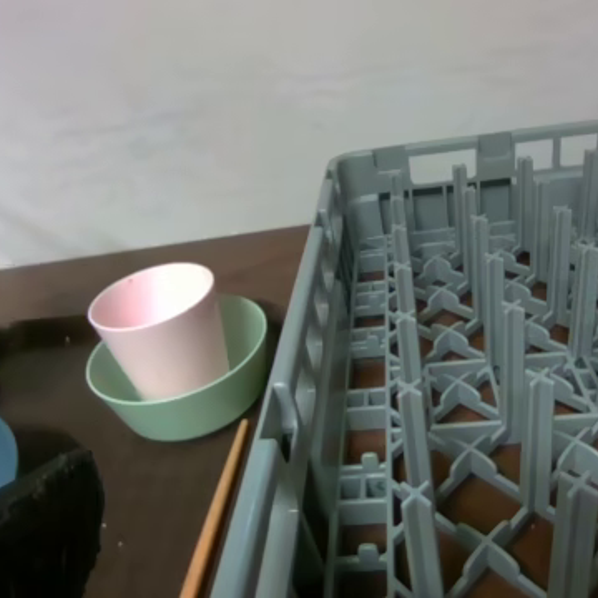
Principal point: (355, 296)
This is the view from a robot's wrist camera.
Report the vector from the camera to the pink cup as three numbers in inches, with axes x right, y up, z backward. -> (-4.2, -0.8, -11.9)
